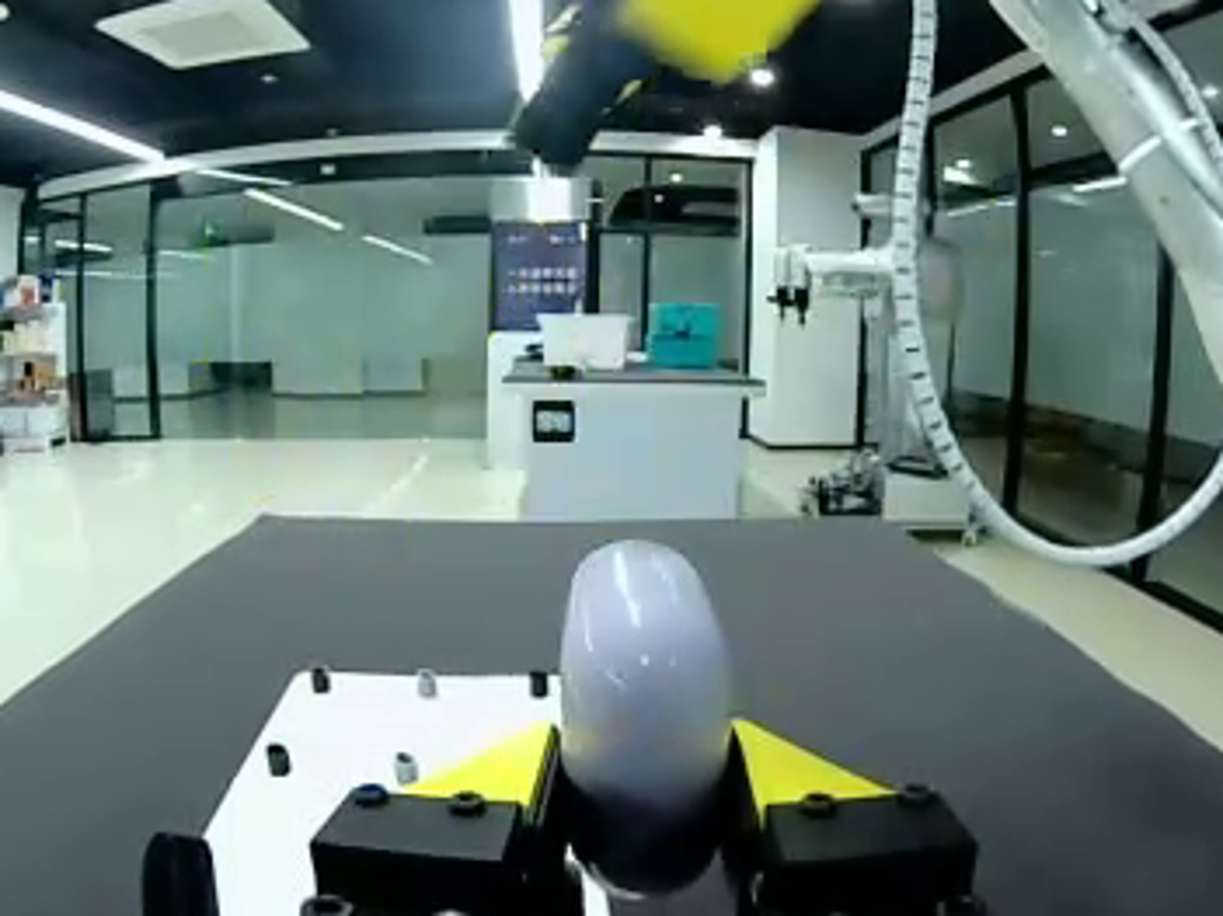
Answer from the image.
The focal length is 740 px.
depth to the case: 10 centimetres.
